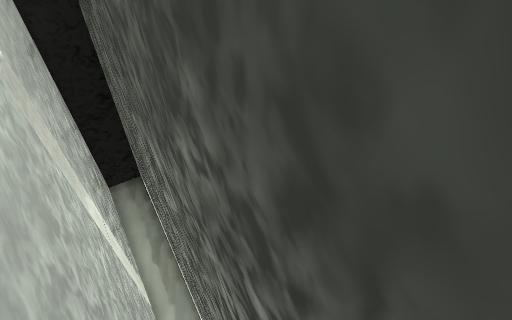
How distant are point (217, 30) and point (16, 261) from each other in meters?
0.293

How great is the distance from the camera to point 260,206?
16.5 cm

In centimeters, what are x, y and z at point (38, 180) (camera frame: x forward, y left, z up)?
(51.5, 28.0, -2.6)

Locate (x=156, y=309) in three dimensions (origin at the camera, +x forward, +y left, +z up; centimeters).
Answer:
(151.7, 37.7, -56.7)

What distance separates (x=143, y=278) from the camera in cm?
158.0

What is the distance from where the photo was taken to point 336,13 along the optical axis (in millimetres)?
71

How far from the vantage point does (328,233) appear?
11.1cm

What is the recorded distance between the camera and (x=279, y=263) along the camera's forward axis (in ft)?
0.558

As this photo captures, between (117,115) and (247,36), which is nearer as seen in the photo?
(247,36)

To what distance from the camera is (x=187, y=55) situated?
184 mm

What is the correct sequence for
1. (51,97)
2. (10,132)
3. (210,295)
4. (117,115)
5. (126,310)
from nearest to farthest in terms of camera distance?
(10,132)
(210,295)
(126,310)
(51,97)
(117,115)

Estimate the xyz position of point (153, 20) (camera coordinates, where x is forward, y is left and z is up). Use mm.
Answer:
(226, 58, 79)

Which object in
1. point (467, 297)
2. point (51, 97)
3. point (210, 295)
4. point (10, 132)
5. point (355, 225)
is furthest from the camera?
point (51, 97)

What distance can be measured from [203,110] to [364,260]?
121 millimetres

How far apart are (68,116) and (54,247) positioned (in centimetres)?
91.5

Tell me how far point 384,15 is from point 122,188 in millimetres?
1853

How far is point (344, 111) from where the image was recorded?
8.1 cm

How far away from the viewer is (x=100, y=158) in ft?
5.316

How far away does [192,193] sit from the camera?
353 millimetres

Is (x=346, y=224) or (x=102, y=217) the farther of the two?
(x=102, y=217)

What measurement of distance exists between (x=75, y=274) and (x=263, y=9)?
0.508m

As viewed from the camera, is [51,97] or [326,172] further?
[51,97]

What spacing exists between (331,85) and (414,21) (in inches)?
1.06
